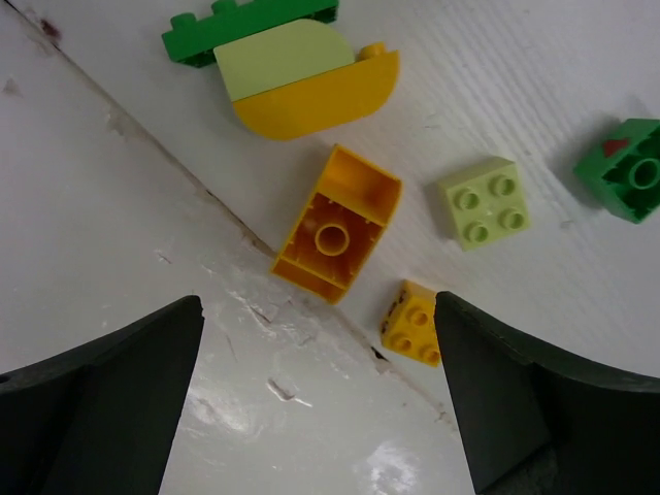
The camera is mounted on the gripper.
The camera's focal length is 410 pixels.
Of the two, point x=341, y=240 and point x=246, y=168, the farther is point x=246, y=168.
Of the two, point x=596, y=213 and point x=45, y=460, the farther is point x=596, y=213.
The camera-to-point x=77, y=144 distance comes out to 7.1 in.
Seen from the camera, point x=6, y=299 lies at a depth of 8.1 in.
